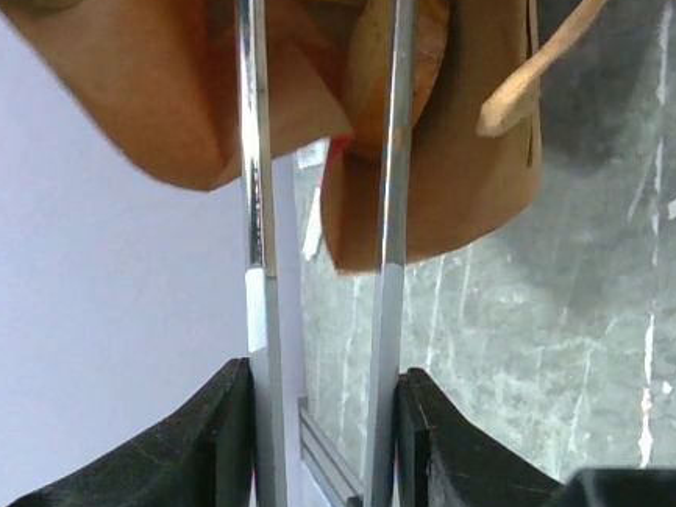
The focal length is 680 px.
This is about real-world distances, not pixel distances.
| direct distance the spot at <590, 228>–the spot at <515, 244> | 0.054 metres |
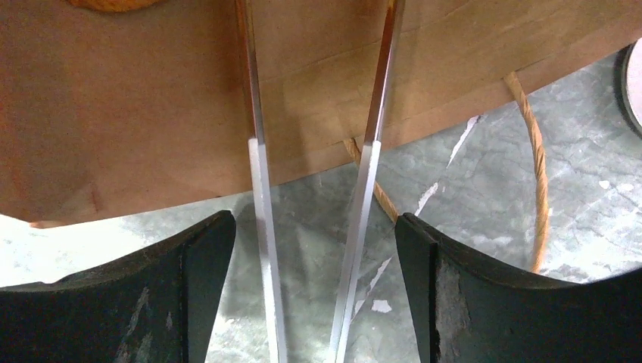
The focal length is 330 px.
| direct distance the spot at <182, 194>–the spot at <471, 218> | 0.138 metres |
